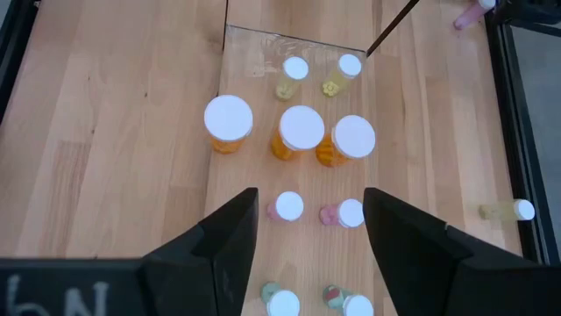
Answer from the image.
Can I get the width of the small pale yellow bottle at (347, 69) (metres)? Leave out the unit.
0.024
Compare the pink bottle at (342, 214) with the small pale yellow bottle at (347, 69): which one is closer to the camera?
pink bottle
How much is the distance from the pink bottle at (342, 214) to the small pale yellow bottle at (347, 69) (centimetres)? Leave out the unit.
15.9
